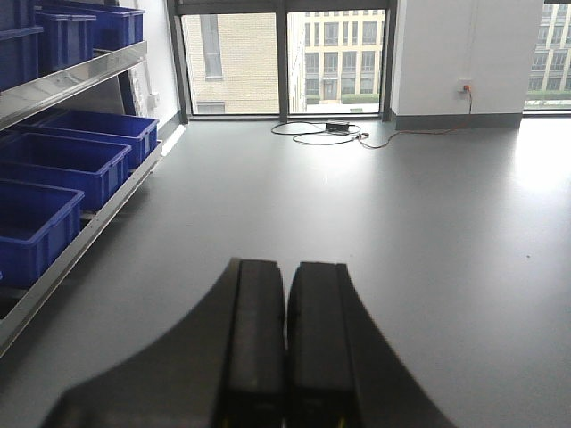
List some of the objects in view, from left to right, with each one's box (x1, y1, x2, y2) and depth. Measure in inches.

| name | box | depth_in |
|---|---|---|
| blue plastic bin | [0, 180, 83, 289] | 60.7 |
| blue plastic bin | [0, 134, 131, 210] | 78.0 |
| blue plastic bin | [0, 27, 43, 91] | 47.7 |
| metal shelf rack | [0, 42, 162, 358] | 48.9 |
| blue plastic bin | [16, 111, 158, 169] | 91.8 |
| blue plastic bin | [36, 12, 96, 74] | 57.6 |
| blue plastic bin | [41, 0, 145, 50] | 76.9 |
| black power strip | [326, 120, 350, 133] | 134.0 |

